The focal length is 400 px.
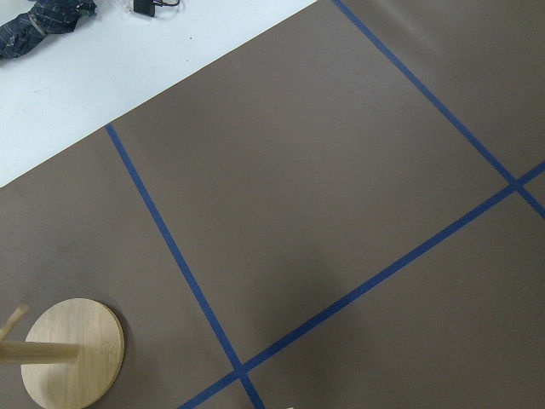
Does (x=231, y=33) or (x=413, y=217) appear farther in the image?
(x=231, y=33)

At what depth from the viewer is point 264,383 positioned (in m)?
0.444

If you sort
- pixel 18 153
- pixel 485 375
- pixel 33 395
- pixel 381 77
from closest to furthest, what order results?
1. pixel 485 375
2. pixel 33 395
3. pixel 381 77
4. pixel 18 153

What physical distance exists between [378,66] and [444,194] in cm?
20.8

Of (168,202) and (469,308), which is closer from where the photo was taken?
(469,308)

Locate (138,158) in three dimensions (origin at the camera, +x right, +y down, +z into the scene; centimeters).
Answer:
(-19.2, -6.8, 56.4)

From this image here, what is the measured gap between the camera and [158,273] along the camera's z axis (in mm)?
503

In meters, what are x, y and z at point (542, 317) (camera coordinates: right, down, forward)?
(0.293, 0.120, 0.428)

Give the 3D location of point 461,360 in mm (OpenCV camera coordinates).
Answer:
(202, 166, 425)

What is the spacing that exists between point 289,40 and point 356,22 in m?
0.104

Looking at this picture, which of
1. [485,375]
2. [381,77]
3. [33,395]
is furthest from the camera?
[381,77]

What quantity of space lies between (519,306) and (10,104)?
0.899 meters

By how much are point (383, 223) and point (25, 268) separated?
475 mm

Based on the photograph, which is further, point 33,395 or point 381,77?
point 381,77

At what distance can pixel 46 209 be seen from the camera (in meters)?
0.557

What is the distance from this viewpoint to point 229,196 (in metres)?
0.526

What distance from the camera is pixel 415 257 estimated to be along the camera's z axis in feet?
1.535

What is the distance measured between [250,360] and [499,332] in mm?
275

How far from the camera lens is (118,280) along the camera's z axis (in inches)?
19.96

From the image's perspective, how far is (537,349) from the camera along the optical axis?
41.9 centimetres

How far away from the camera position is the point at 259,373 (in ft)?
1.469

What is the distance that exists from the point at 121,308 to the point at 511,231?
1.573 feet

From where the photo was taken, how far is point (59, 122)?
73.0cm
